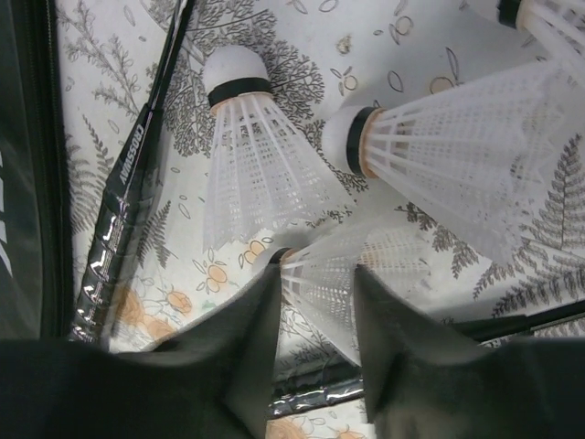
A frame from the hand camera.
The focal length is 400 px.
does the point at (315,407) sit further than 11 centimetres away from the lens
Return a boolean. true
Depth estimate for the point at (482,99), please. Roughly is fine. 11 centimetres.
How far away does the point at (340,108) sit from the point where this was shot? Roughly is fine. About 16 centimetres.
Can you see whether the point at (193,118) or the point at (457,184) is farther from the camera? The point at (193,118) is farther.
